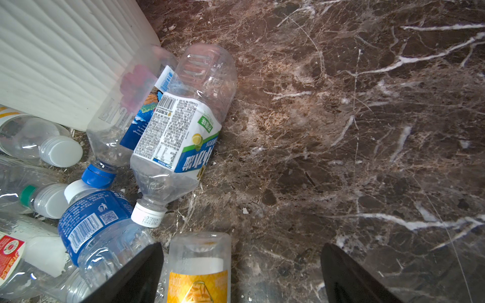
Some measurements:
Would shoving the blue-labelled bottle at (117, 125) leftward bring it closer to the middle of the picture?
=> no
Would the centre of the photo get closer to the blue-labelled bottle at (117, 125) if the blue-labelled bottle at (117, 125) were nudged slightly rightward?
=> yes
